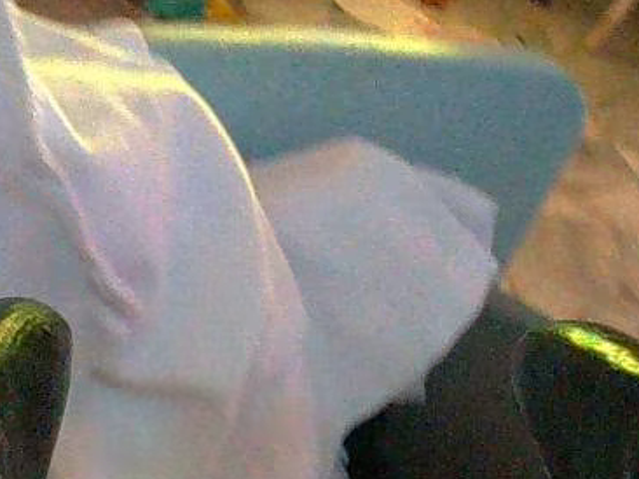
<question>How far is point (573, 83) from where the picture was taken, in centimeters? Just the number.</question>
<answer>40</answer>
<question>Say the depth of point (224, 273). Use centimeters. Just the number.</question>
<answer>20</answer>
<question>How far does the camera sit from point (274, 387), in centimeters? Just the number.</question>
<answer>23</answer>
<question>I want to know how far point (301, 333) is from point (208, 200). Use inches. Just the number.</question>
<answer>3</answer>
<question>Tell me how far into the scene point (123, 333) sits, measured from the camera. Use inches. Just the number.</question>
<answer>7</answer>
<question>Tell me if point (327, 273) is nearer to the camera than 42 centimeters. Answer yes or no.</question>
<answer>Yes</answer>
